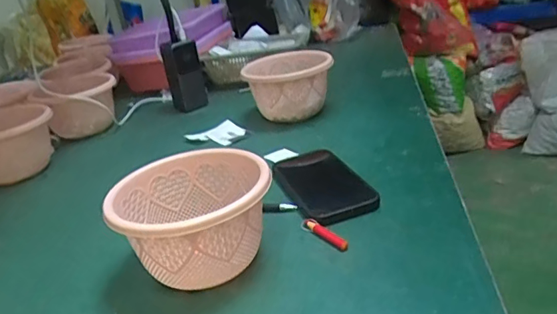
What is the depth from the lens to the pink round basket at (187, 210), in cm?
45.6
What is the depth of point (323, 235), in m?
0.47
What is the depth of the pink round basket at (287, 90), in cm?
79.5
